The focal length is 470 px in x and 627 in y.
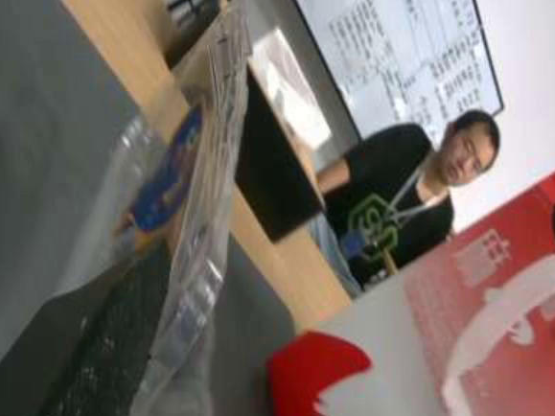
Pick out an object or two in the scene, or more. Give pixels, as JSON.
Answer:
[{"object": "paper label", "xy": [168, 177]}]

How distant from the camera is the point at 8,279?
230mm

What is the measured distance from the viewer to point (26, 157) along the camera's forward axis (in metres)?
0.273

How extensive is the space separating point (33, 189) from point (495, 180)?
3167 millimetres

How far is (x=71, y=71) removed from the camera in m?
0.348

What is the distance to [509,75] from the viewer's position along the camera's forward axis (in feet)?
8.791

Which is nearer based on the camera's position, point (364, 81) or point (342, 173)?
point (342, 173)

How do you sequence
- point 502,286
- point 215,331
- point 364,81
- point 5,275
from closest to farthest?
point 5,275 < point 502,286 < point 215,331 < point 364,81

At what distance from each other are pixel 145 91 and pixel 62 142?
0.151m

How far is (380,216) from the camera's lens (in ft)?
6.300

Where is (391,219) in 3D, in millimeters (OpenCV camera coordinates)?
(480, 38, 1929)

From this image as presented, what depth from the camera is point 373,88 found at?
2.644 meters

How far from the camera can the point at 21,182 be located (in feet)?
0.861

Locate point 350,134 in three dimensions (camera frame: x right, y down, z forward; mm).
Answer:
(445, -331, 2798)

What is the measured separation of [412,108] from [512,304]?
2.556 metres

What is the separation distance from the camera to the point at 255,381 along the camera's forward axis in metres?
0.410

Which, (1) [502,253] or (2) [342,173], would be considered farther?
(2) [342,173]

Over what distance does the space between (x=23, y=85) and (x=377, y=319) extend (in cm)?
28.1
